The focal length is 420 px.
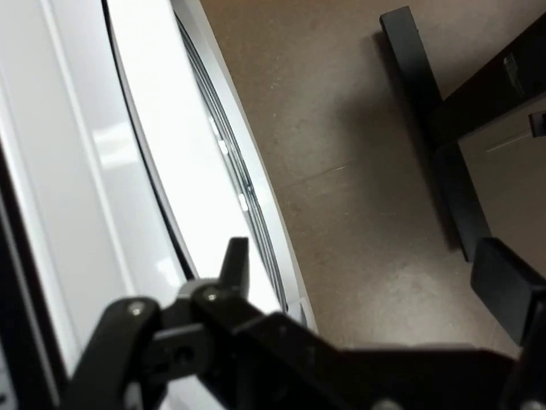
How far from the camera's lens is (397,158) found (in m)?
0.997

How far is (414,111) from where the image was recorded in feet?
3.097

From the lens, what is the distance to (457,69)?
39.28 inches

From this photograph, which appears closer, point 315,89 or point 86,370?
point 86,370

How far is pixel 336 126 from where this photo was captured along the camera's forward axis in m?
1.009

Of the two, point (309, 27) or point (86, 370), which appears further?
point (309, 27)

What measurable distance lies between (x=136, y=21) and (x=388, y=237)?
84.1cm

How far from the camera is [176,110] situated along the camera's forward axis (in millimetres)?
248

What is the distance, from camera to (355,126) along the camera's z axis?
3.301 ft

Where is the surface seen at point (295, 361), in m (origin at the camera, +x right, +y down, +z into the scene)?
(0.004, 0.031, 0.083)

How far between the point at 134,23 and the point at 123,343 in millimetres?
216

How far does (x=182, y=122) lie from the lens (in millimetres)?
248

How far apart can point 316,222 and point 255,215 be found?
0.379m

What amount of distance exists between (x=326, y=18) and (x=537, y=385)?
3.512 ft

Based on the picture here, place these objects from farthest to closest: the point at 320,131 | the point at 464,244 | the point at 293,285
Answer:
the point at 320,131 → the point at 464,244 → the point at 293,285

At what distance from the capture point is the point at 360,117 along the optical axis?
1006mm

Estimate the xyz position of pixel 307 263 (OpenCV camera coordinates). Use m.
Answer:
(0.084, 0.141, 0.999)

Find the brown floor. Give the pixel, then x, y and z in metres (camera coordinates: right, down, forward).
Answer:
(357, 238), at (0.202, 0.081, 0.994)
